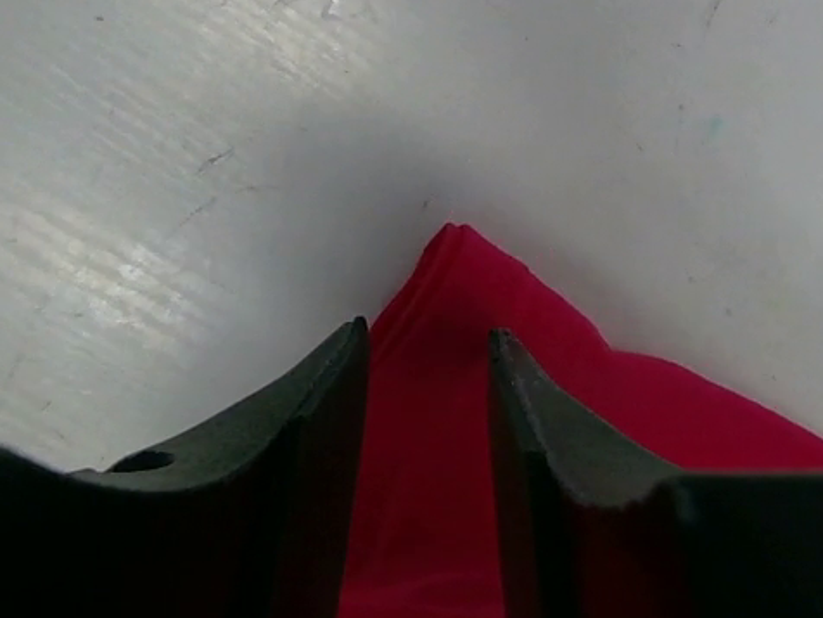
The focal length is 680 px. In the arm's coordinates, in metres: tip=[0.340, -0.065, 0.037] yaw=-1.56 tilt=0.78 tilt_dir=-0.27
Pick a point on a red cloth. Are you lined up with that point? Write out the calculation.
Red cloth: at (424, 592)
Going straight down, the gripper lands at: (410, 321)
Gap right in the image ~ 0.004 m
Gap up in the image ~ -0.075 m
Image right, in the arm's axes = (cos(yaw), sin(yaw)) = (cos(-1.56), sin(-1.56)) = (0.011, -1.000)
Image up, in the arm's axes = (-sin(yaw), cos(yaw)) = (1.000, 0.011)
Move = gap right * image right + gap up * image up = 0.004 * (0.011, -1.000) + (-0.075) * (1.000, 0.011) = (-0.075, -0.005) m
New position = tip + move = (0.340, -0.065) + (-0.075, -0.005) = (0.265, -0.070) m
Distance to move = sqrt((-0.075)**2 + (-0.005)**2) = 0.075 m
Lined up (within 0.02 m)? 0.075 >= 0.02, so no
